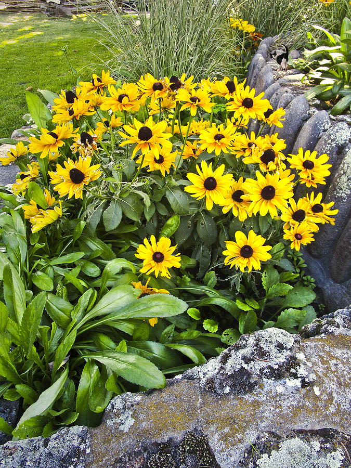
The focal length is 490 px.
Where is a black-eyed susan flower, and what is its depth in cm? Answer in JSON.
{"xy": [147, 136], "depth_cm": 91.0}
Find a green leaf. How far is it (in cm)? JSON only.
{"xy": [131, 367], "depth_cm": 79.5}
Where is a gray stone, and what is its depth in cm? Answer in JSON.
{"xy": [293, 121], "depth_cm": 125.2}
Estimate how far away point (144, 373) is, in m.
0.773
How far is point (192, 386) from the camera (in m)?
0.730
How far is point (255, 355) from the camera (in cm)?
74.3
